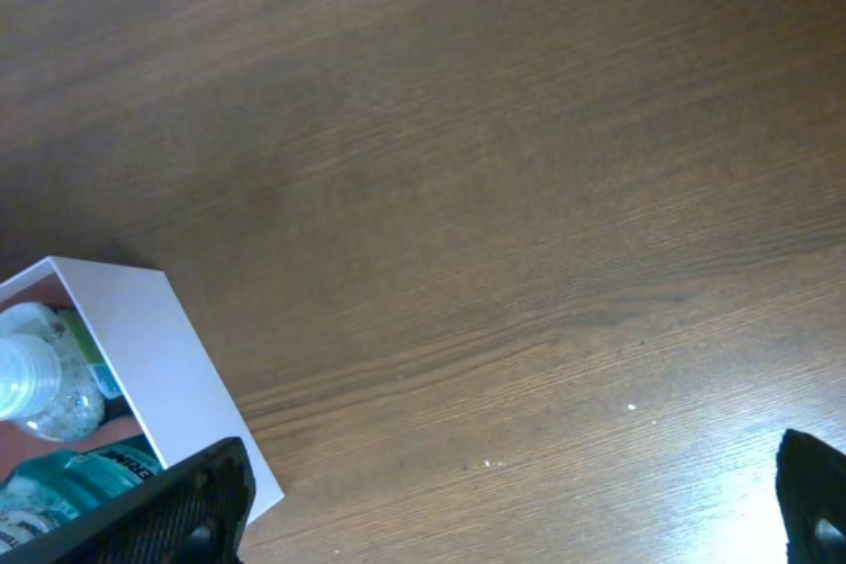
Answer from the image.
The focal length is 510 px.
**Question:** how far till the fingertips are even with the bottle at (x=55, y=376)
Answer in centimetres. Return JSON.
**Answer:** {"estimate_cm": 14.2}

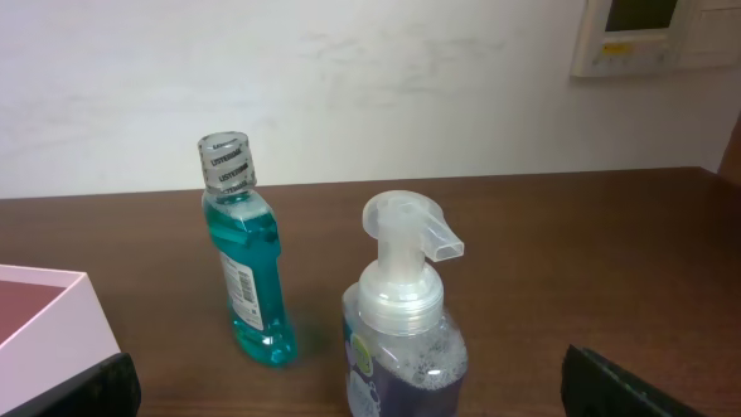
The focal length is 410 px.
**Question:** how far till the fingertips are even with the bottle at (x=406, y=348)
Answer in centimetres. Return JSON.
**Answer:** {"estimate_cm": 7.5}

